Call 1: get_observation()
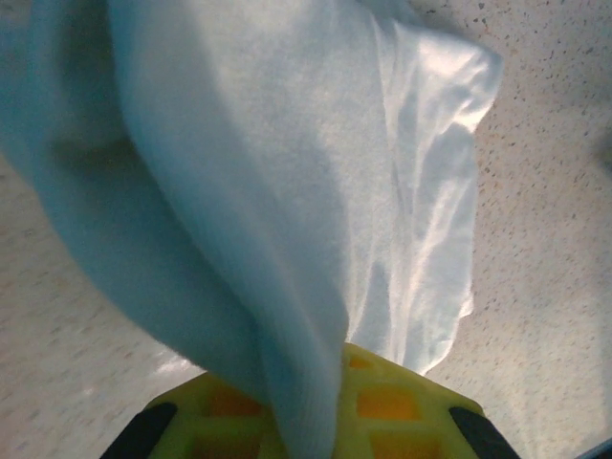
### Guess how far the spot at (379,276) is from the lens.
about 22.6 centimetres

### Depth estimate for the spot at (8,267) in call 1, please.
about 17.4 centimetres

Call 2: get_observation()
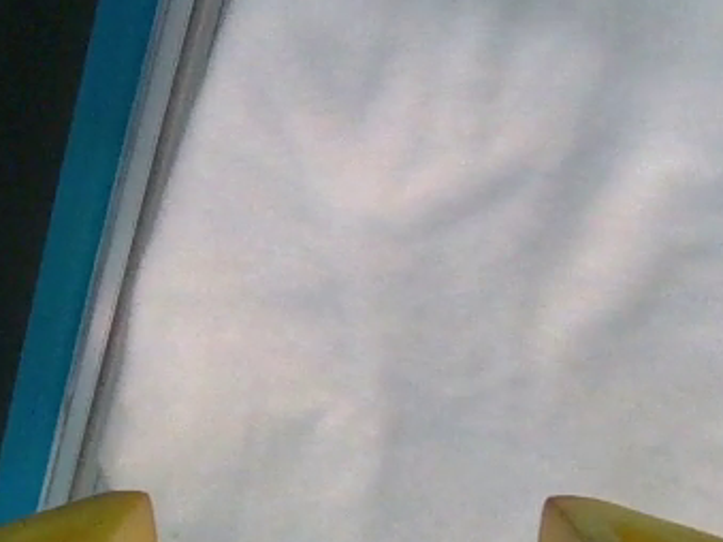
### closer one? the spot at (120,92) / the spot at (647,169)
the spot at (647,169)

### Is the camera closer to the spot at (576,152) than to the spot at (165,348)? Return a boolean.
true

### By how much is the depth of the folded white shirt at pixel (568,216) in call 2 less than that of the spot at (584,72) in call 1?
12.3 centimetres

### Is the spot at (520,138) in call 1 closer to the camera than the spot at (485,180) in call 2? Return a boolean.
false

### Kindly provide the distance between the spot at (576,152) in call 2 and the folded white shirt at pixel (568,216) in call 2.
about 1.2 centimetres

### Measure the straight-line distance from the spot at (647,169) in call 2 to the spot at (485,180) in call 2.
about 2.9 centimetres

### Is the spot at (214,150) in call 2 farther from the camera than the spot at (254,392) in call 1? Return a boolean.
true

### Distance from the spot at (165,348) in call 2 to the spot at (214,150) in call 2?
about 5.0 centimetres

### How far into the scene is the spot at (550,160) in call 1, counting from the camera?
about 28.5 centimetres

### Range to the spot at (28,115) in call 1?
about 15.8 centimetres

